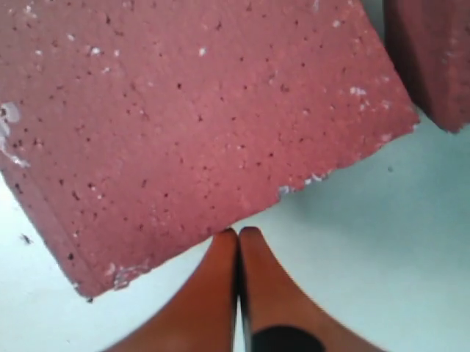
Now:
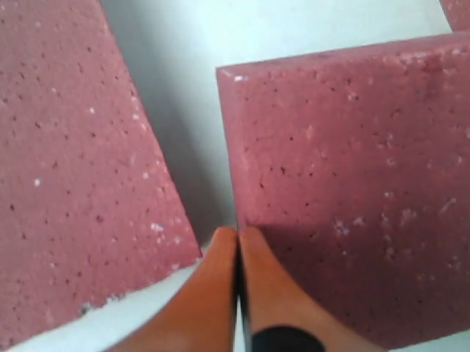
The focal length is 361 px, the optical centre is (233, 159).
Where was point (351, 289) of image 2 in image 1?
out of view
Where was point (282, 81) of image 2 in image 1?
out of view
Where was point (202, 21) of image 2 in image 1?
out of view
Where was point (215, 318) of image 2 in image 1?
on the gripper
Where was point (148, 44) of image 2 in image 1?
out of view
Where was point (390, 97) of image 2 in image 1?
out of view
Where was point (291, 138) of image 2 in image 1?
out of view
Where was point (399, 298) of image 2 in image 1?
out of view
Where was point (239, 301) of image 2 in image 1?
on the gripper
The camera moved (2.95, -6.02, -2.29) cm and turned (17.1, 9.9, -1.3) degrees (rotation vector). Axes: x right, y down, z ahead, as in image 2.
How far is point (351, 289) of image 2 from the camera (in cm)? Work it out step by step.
Match in image 1: out of view, so can't triangulate
Depth by eye ≈ 12.3 cm
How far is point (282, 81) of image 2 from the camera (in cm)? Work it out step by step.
Match in image 1: out of view, so can't triangulate
Depth by eye ≈ 10.9 cm
